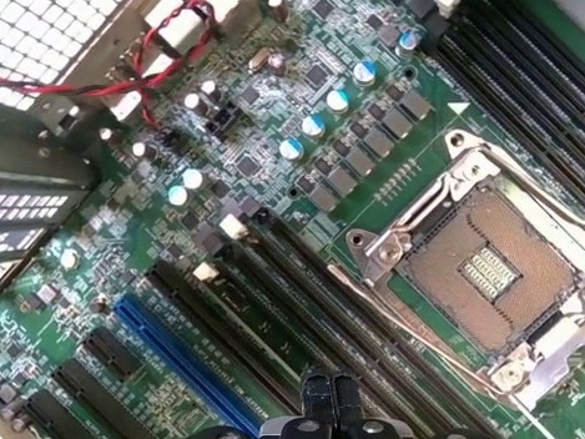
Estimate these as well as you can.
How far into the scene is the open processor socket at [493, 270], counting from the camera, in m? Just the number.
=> 0.197
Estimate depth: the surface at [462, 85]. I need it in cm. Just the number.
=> 19.7
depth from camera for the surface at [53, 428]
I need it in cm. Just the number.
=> 20.3
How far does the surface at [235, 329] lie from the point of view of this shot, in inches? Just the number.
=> 8.1
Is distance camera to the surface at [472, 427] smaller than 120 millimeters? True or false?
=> false
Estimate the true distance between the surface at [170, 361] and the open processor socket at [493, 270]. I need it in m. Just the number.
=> 0.137
